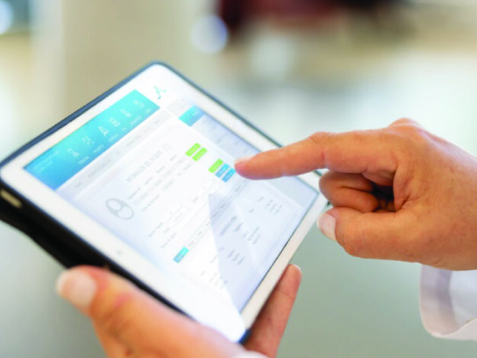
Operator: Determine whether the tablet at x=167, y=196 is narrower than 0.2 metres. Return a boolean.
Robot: True
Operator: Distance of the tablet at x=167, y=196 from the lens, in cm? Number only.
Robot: 59.5
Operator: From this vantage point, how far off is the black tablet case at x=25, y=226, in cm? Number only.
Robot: 54.0
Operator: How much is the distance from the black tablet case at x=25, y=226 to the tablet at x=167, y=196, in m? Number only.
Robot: 0.099
